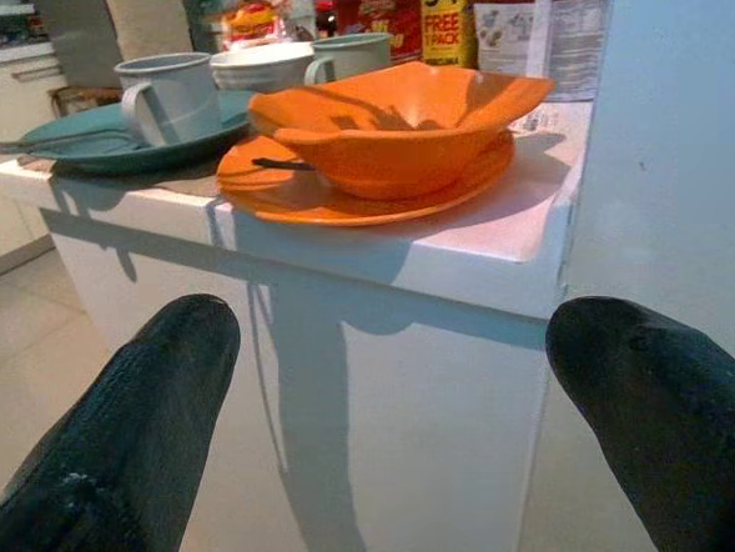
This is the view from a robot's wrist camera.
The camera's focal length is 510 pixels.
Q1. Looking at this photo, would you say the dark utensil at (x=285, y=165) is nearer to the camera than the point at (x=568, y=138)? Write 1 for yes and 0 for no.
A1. 1

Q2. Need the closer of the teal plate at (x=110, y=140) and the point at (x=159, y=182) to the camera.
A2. The point at (x=159, y=182)

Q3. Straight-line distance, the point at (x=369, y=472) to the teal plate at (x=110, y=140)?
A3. About 39.2 centimetres

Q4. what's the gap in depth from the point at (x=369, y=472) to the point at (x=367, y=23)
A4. About 16.8 centimetres

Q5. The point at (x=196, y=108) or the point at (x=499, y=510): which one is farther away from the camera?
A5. The point at (x=196, y=108)

